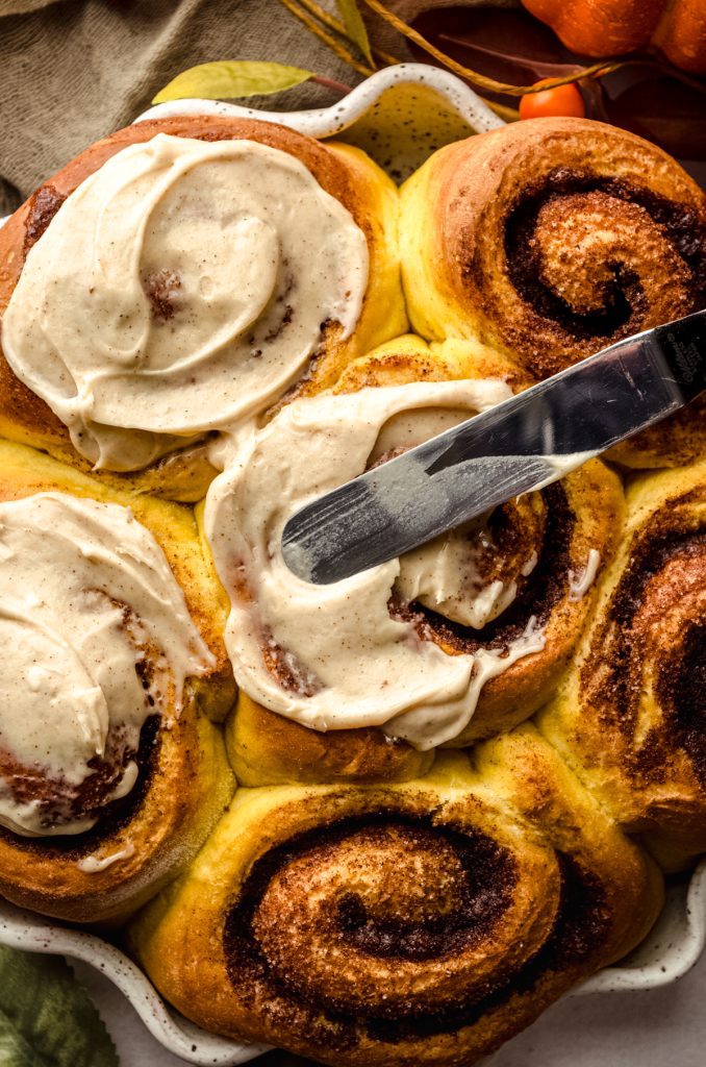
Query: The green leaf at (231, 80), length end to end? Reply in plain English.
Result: The estimated length of the green leaf at (231, 80) is 4.2 cm.
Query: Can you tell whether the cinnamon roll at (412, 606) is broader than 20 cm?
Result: Nope.
